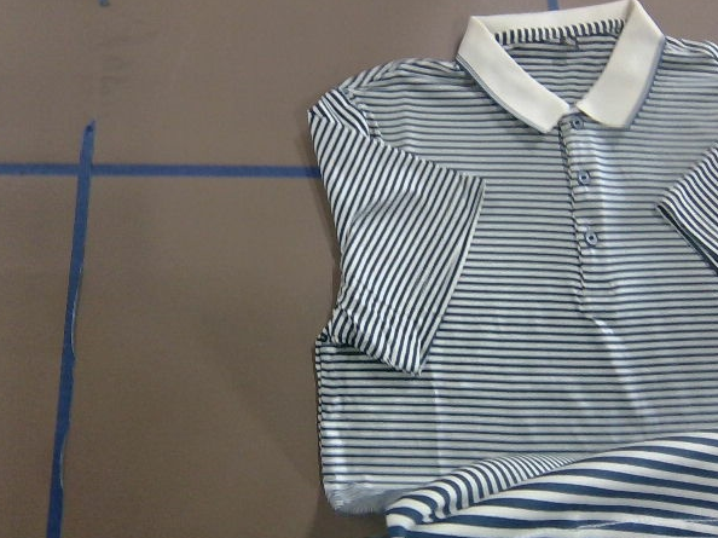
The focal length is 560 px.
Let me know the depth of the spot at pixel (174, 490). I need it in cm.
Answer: 39.5cm
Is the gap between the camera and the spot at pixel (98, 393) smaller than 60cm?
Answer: yep
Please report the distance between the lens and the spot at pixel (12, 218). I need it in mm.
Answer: 435mm
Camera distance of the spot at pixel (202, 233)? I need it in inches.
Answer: 17.4in
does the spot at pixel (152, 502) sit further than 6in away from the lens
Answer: yep
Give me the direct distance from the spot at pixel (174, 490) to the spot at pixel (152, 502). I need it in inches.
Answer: 0.6in
